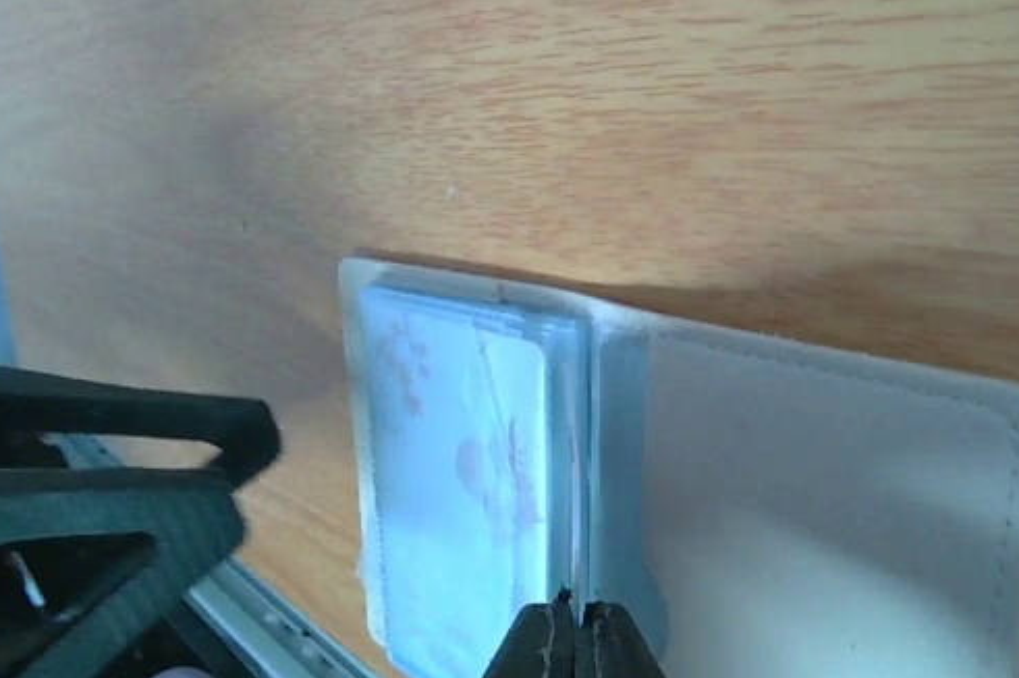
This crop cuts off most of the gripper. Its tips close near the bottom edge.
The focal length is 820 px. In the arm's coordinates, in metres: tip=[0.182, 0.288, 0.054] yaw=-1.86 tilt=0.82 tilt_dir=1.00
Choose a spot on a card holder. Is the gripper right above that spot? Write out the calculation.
Card holder: at (812, 519)
Where the gripper would land: (755, 544)
Error right in the picture ≈ 0.008 m
Error up in the picture ≈ 0.007 m
Picture right, in the arm's axes = (cos(yaw), sin(yaw)) = (cos(-1.86), sin(-1.86)) = (-0.285, -0.958)
Picture up, in the arm's axes = (-sin(yaw), cos(yaw)) = (0.958, -0.285)
Move = error right · picture right + error up · picture up = 0.008 · (-0.285, -0.958) + 0.007 · (0.958, -0.285) = (0.004, -0.010) m
New position = tip + move = (0.182, 0.288) + (0.004, -0.010) = (0.186, 0.278) m
Distance to move = √(0.004² + (-0.010)²) = 0.011 m
Lined up (within 0.02 m)? 0.011 < 0.02, so yes
